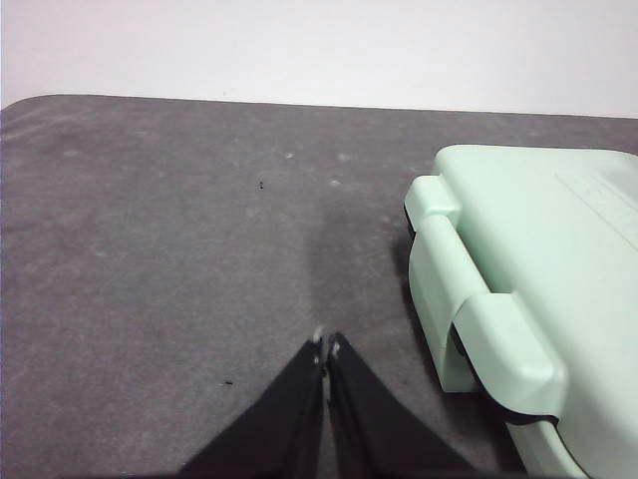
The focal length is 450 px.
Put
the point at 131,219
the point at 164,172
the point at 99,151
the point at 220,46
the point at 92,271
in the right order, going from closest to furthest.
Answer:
the point at 92,271
the point at 131,219
the point at 164,172
the point at 99,151
the point at 220,46

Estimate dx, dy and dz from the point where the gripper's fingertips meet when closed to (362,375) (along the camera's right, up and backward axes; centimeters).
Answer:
(0.7, 0.1, 2.8)

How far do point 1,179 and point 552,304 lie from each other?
0.471 m

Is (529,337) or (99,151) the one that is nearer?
(529,337)

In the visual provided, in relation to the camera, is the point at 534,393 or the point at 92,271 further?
the point at 92,271

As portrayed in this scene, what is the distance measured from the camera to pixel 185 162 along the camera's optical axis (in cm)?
48.4

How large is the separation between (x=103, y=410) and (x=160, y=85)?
1.745ft

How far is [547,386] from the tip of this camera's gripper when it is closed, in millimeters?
98

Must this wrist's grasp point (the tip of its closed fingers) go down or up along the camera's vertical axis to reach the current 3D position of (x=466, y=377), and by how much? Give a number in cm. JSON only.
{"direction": "down", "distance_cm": 4.3}

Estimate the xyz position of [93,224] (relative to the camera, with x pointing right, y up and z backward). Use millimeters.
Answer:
(-191, 13, -372)

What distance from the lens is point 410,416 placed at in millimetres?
80

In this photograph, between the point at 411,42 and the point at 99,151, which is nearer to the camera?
the point at 99,151

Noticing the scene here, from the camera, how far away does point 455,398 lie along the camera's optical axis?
0.252 meters

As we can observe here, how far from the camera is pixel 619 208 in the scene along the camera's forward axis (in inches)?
10.46

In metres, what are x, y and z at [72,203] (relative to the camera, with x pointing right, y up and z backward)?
(-0.222, 0.032, -0.398)

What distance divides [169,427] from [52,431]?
55 mm

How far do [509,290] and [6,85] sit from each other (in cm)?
71.4

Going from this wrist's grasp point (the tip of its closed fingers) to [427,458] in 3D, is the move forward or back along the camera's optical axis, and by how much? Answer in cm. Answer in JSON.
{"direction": "back", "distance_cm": 5.5}

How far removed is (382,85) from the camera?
0.678 metres

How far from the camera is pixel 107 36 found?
1.989 ft

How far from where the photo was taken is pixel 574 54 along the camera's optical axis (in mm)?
676

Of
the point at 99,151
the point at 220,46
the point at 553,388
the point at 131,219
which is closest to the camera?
the point at 553,388

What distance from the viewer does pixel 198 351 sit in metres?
0.267

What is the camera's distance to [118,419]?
0.228 metres

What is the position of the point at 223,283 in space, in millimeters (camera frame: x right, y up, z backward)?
(-73, -31, -321)

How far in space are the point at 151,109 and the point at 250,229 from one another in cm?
34.5

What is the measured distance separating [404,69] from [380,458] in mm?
672
